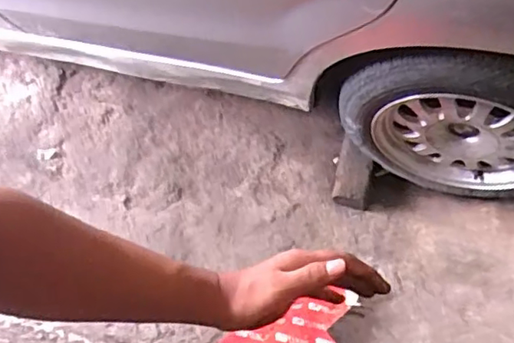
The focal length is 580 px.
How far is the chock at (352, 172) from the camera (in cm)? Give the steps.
Edge pixels: (347, 136), (336, 203)
True size ≈ 18.2 cm
Apparent size = sqrt((347 - 336)^2 + (203 - 136)^2) = 68 px
Depth = focal length * true size / apparent size = 580 * 18.2 / 68 = 155.2 cm
